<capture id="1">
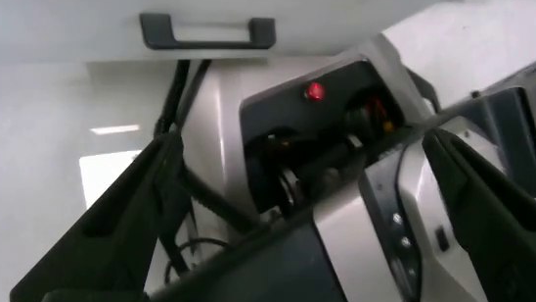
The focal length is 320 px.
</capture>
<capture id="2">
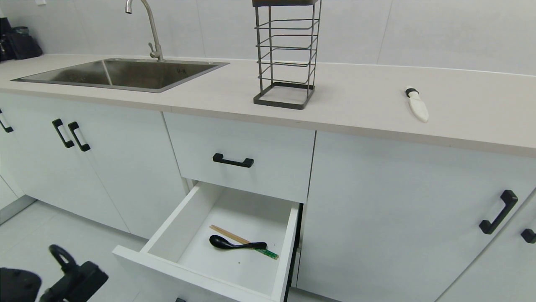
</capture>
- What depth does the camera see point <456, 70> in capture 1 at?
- 0.800 metres
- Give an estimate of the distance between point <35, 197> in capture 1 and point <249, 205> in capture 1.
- 0.370 metres
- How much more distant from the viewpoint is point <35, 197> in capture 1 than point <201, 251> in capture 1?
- 0.095 metres
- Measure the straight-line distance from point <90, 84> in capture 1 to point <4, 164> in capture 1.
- 0.182 metres
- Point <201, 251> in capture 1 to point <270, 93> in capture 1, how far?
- 0.255 metres
